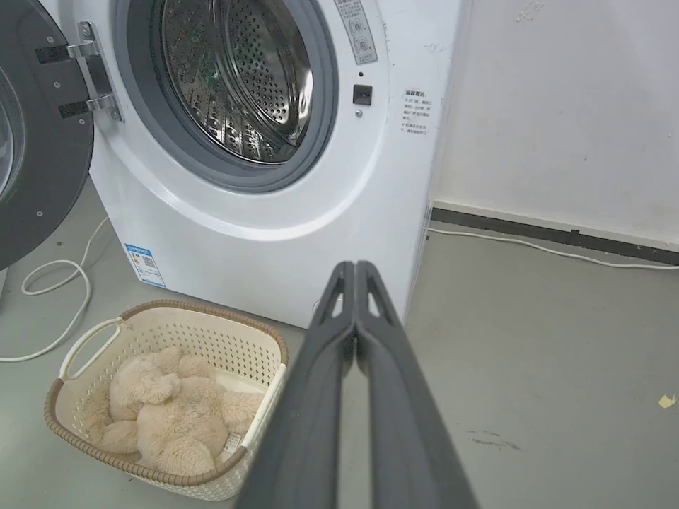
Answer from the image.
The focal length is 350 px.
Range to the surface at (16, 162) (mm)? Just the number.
469
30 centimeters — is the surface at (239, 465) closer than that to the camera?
No.
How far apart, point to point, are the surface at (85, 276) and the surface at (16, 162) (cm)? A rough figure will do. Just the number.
47
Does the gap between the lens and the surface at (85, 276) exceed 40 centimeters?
Yes.
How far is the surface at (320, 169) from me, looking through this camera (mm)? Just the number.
489
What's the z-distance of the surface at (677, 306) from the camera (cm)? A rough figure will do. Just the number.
78
